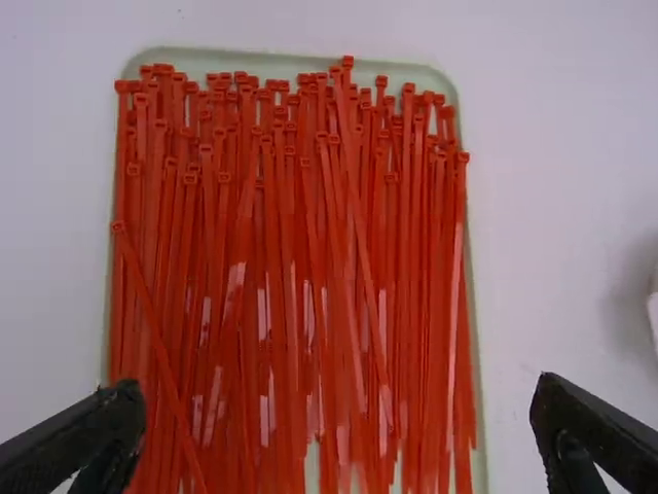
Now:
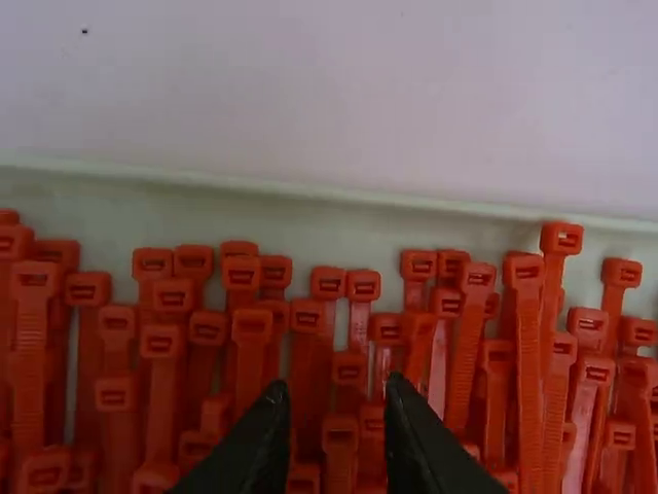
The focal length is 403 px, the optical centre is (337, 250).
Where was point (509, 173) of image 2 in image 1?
[337, 50]
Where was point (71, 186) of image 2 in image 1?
[183, 57]
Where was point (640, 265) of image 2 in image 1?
[387, 76]
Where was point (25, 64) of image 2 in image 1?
[163, 22]
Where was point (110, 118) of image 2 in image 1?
[192, 37]
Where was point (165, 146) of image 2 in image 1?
[212, 45]
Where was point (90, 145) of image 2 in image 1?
[187, 46]
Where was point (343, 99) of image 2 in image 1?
[273, 28]
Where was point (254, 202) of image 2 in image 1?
[244, 60]
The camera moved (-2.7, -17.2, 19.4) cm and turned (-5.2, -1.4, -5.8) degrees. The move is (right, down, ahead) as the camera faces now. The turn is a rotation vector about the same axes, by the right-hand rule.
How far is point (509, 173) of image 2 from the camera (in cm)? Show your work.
In image 1: (337, 50)
Lens distortion: small
Corrected for the turn = (337, 50) rotated by (5.2, 1.4, 5.8) degrees = (370, 4)
Parallax in y = 4 - 173 = -169 px
Pixels from centre = 4 - 250 = -246 px
Depth = (focal length * move down - pixels from centre * move ahead) / parallax = (403 * (-17.2) - (-246) * 19.4) / (-169) = (-6931.6 - (-4772.4)) / (-169) = -2159.2 / (-169) = 12.8 cm
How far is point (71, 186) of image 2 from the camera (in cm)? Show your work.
In image 1: (183, 57)
Lens distortion: small
Corrected for the turn = (183, 57) rotated by (5.2, 1.4, 5.8) degrees = (210, -3)
Parallax in y = -3 - 186 = -189 px
Pixels from centre = -3 - 250 = -253 px
Depth = (focal length * move down - pixels from centre * move ahead) / parallax = (403 * (-17.2) - (-253) * 19.4) / (-189) = (-6931.6 - (-4908.2)) / (-189) = -2023.4 / (-189) = 10.7 cm
